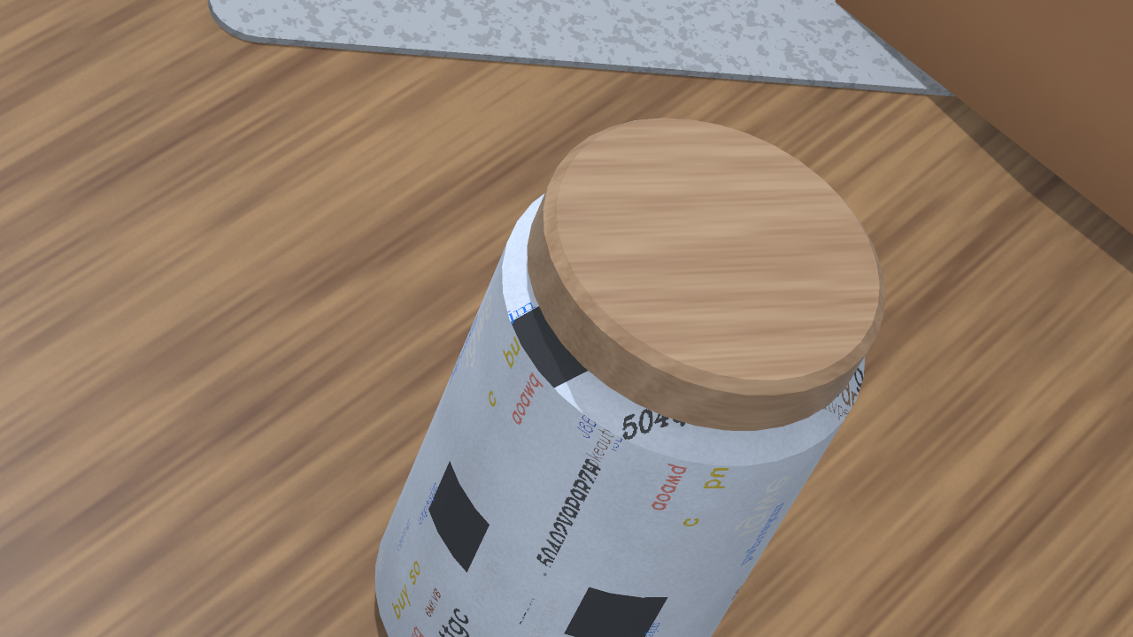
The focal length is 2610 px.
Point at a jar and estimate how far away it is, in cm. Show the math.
Pixel: (635, 394)
Opposite edges: (465, 341), (804, 484)
Apparent size = sqrt((804 - 465)^2 + (484 - 341)^2) = 368 px
Real size ≈ 7.3 cm
Depth = focal length * real size / apparent size = 2610 * 7.3 / 368 = 51.8 cm
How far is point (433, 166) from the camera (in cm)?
67.3
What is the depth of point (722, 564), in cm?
52.1
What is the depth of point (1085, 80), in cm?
71.8
